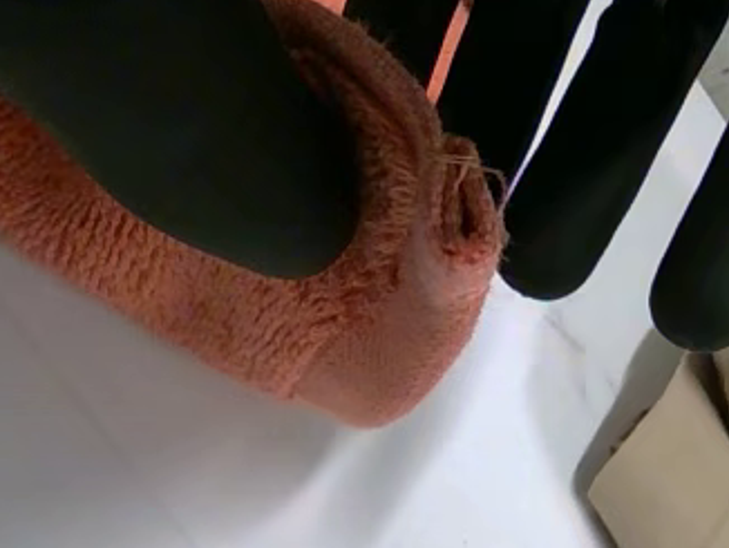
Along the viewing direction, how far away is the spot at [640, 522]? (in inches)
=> 8.6
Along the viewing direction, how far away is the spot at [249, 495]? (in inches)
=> 6.5
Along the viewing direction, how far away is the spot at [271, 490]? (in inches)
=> 6.7
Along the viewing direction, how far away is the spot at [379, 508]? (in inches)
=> 7.3
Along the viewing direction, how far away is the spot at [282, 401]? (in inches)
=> 7.2
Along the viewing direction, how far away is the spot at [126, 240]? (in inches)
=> 6.0
